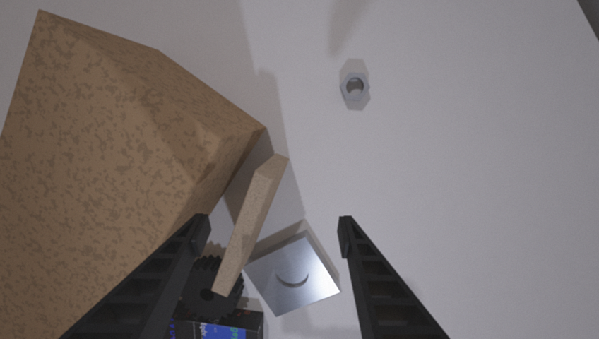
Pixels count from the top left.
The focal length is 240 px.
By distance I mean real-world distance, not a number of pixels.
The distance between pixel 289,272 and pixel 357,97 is 6.5 in.
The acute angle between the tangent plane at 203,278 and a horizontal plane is 0 degrees.
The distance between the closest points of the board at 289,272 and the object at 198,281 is 0.5 in.
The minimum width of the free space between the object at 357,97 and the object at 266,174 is 2.6 in.
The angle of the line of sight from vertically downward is 16 degrees.
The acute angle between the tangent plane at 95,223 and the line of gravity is 90 degrees.
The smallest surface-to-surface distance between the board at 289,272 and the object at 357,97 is 4.6 in.
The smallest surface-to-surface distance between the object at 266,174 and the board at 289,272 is 0.2 in.
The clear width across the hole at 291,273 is 1.2 in.
